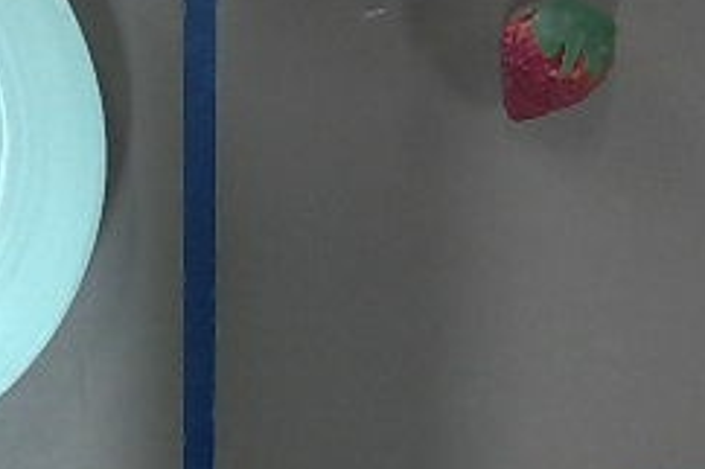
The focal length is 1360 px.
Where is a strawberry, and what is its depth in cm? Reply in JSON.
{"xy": [560, 39], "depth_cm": 37.3}
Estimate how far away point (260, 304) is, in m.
0.421
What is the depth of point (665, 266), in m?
0.423
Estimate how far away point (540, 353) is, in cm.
43.0
